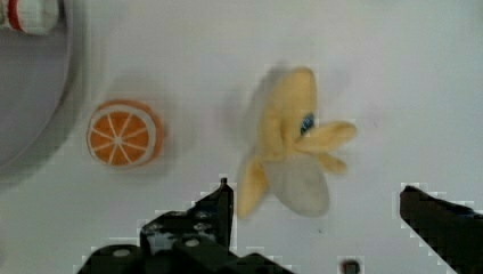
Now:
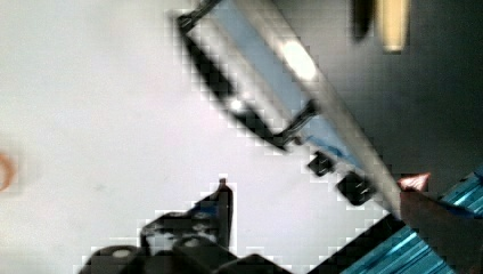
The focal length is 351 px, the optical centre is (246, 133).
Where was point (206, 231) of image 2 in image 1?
on the gripper
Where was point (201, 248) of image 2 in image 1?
on the gripper
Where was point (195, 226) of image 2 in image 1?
on the gripper
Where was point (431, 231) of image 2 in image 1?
on the gripper
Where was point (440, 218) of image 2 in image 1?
on the gripper
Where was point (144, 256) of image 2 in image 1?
on the gripper
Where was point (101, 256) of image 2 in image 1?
on the gripper
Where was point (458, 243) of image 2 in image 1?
on the gripper
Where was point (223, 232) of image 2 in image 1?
on the gripper
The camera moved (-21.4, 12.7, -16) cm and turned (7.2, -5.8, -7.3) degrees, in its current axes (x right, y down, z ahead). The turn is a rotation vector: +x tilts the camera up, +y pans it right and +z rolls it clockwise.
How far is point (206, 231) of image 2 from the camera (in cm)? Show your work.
In image 1: it moves with the camera, so can't triangulate
Depth by eye ≈ 11.3 cm
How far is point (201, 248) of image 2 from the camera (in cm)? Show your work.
In image 1: it moves with the camera, so can't triangulate
Depth by eye ≈ 9.8 cm
